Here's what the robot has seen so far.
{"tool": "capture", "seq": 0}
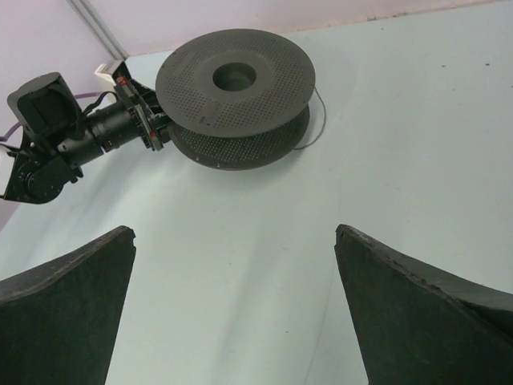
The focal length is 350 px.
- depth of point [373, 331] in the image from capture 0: 11 cm.
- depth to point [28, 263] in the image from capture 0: 59 cm.
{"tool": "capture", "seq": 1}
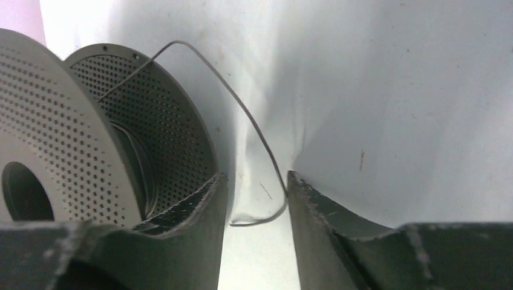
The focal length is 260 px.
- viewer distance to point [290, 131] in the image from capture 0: 44 cm.
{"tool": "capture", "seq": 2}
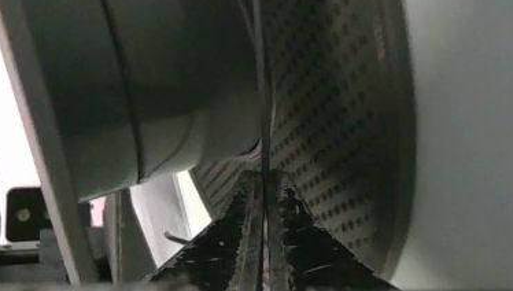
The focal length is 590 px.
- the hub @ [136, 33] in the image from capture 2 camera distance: 16 cm.
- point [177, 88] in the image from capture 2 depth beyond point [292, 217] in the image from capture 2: 6 cm.
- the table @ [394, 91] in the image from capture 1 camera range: 11 cm.
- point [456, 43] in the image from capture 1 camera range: 9 cm.
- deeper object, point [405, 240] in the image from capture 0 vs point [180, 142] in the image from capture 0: Point [180, 142] in the image from capture 0.
